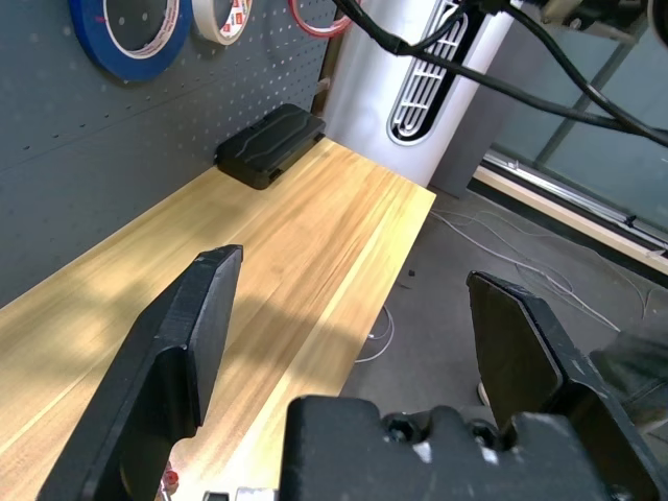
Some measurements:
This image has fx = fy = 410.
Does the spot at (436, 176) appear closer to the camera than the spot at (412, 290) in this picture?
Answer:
no
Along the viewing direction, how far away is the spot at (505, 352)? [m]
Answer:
0.10 m
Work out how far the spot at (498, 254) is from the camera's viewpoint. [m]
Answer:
1.69 m
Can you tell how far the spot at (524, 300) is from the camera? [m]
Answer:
0.10 m
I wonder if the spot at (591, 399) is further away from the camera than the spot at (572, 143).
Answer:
no
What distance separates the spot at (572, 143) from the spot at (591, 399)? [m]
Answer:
2.19 m
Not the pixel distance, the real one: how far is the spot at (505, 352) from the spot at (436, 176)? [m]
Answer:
1.88 m
